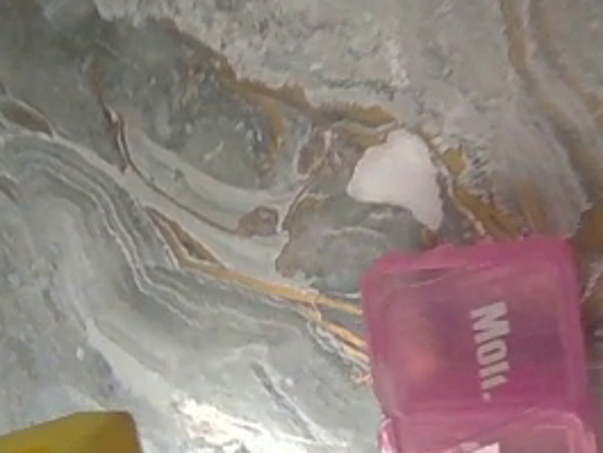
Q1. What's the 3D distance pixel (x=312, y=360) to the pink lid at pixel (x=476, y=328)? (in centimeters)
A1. 4.9

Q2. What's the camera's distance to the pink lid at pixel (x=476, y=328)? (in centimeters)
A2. 16.1

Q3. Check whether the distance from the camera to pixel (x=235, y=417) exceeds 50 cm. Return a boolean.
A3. false

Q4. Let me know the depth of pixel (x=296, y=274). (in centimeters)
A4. 19.9

